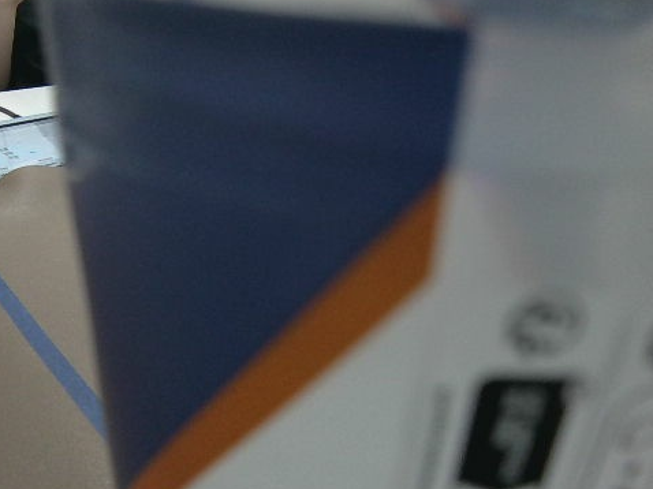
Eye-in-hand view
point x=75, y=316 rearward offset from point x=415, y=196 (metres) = 0.26
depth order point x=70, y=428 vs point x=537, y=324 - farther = point x=70, y=428
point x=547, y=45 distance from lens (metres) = 0.12
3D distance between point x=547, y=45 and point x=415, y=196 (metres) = 0.04
